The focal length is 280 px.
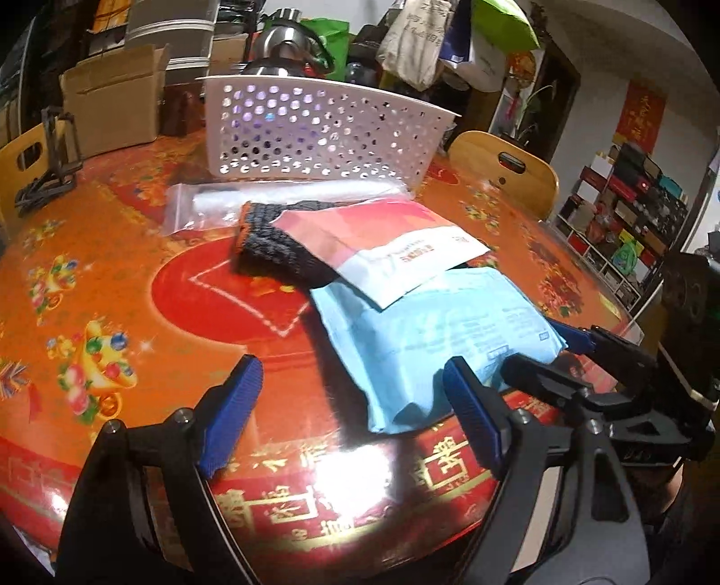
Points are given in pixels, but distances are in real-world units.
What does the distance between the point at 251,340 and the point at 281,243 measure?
6.5cm

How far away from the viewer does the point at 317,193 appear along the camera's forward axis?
0.849 ft

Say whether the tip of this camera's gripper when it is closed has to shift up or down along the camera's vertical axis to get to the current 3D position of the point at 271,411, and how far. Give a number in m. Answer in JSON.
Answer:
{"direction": "down", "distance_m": 0.025}

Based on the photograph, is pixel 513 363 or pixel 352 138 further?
pixel 352 138

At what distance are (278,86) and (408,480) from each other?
30.5 centimetres

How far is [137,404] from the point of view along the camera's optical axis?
96mm

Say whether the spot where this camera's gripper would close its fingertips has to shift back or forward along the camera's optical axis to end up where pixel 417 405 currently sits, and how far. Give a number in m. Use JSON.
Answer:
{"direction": "back", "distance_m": 0.030}

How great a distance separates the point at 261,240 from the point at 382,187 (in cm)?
16.8

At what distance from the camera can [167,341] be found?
127 millimetres

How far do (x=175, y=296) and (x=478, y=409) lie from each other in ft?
0.568

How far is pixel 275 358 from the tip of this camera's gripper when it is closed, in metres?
0.042

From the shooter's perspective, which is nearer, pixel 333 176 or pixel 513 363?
pixel 513 363

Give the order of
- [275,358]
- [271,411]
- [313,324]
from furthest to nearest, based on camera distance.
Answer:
1. [313,324]
2. [275,358]
3. [271,411]

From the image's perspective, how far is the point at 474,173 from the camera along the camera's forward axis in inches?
22.17

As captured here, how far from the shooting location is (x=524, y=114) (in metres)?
1.698

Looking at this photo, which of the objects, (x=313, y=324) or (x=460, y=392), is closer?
(x=460, y=392)

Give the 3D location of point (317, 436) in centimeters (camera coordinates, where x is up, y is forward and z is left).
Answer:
(-6.9, 11.3, 1.6)

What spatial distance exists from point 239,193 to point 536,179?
790 millimetres

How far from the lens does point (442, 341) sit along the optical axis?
0.387ft

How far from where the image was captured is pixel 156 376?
4.37 inches

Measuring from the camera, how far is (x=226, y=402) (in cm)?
8.0

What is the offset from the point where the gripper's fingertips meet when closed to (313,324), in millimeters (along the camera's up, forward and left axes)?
(12, 31, 23)

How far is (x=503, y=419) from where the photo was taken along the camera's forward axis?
6.8cm

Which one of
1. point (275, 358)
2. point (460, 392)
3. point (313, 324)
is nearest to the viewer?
point (460, 392)

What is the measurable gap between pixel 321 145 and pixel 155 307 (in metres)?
0.219

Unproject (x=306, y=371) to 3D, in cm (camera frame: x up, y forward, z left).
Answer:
(-4.5, 13.8, 2.4)

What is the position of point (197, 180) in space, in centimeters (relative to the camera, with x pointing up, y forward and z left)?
(12.2, 26.9, 18.0)
